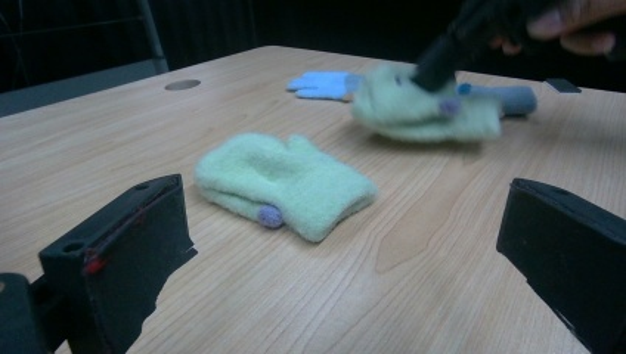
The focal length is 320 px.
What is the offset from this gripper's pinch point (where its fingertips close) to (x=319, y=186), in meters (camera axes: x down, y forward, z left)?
(-0.002, 0.083, 0.006)

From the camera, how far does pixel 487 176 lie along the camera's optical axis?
23.0 cm

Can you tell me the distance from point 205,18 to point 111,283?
64.59 inches

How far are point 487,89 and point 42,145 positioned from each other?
457 millimetres

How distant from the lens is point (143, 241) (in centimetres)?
7.3

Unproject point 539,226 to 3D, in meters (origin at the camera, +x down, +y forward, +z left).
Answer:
(0.011, 0.074, -0.053)

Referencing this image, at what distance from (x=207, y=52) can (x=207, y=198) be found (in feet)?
5.002

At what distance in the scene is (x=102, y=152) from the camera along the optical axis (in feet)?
0.959

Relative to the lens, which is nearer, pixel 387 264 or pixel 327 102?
pixel 387 264

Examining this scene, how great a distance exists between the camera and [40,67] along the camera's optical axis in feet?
4.082

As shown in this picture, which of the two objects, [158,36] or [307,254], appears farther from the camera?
[158,36]

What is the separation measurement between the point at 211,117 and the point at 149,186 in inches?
11.12

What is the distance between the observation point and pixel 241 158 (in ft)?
0.718

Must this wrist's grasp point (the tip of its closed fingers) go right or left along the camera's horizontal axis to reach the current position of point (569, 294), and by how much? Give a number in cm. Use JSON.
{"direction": "right", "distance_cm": 4.5}

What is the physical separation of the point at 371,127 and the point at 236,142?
0.348ft

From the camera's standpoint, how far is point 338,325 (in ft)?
0.461

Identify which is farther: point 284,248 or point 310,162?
point 310,162

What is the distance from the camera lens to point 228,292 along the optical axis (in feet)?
0.516

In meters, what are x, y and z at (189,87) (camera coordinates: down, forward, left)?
(-0.126, 0.447, 0.173)

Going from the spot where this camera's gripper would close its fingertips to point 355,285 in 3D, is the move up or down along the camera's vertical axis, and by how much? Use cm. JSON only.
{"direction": "down", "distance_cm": 4.6}

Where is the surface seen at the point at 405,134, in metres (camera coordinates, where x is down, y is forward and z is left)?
(-0.034, 0.255, -0.073)

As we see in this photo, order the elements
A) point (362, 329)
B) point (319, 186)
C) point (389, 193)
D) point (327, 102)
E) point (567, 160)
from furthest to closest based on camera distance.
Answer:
point (327, 102) → point (567, 160) → point (389, 193) → point (319, 186) → point (362, 329)

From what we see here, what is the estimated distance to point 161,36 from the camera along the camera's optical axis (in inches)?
58.97

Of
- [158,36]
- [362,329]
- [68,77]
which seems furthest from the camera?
[158,36]

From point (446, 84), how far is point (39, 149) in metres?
0.373

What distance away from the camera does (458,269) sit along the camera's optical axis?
0.163 meters

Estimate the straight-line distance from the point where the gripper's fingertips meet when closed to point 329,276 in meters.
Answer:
0.065
